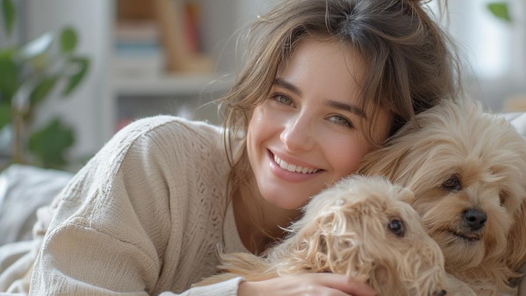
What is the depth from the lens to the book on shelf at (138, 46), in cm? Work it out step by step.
Edges: (138, 22), (138, 77)
Actual span across the view ≈ 26.9 cm
Span in the image = 77 − 22 = 55 px
Focal length ≈ 790 px
Distance = focal length × actual span / span in the image = 790 × 26.9 / 55 = 386.4 cm
